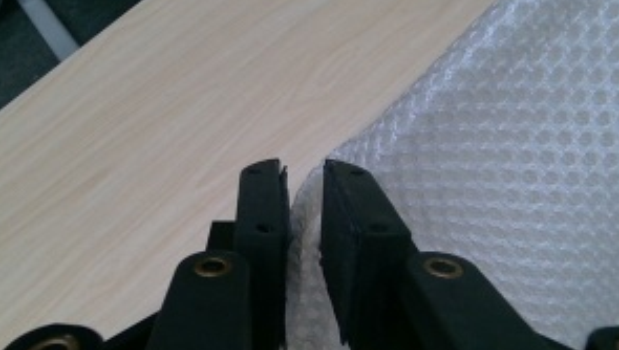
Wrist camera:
Tell me the distance from the viewpoint to the surface at column 13, row 91. [m] No need to be exact. -> Close to 1.17 m.
Checking: how far is the surface at column 336, row 9 from my camera right now? [m] No need to be exact. -> Depth: 0.31 m.
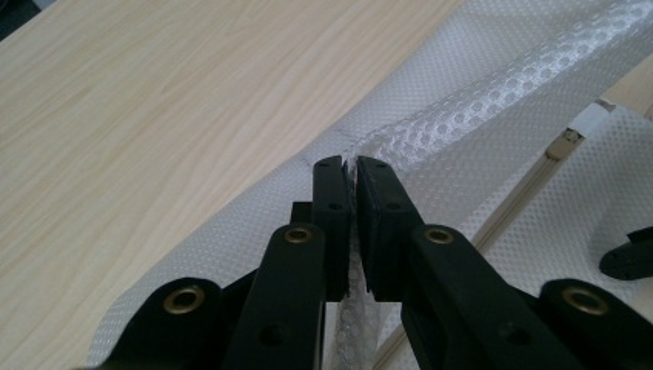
Tell me the distance from the viewpoint to the surface at column 379, row 76. [m] No need to be exact. -> Close to 0.25 m.
Checking: how far is the surface at column 43, row 319 from my camera right now? [m] No need to be exact. -> Depth: 0.21 m.
